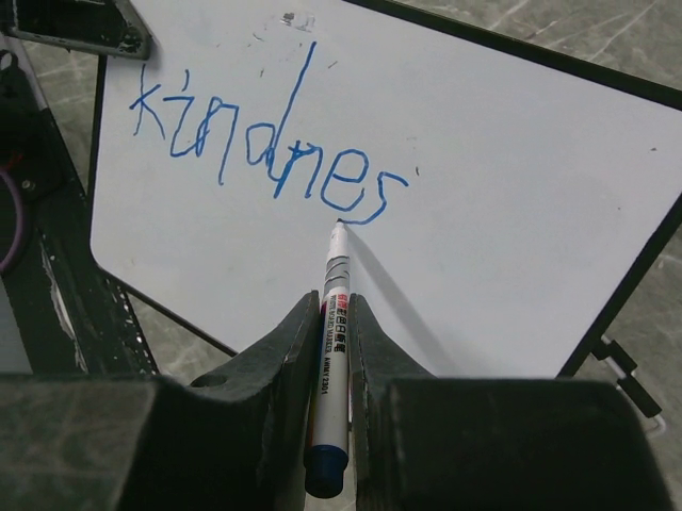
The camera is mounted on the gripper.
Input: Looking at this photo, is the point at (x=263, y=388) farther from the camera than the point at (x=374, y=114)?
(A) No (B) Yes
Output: A
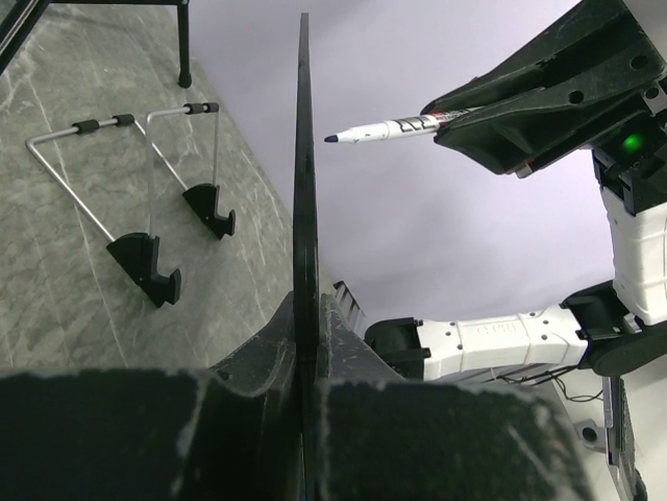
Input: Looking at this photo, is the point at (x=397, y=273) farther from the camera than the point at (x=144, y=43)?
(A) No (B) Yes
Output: B
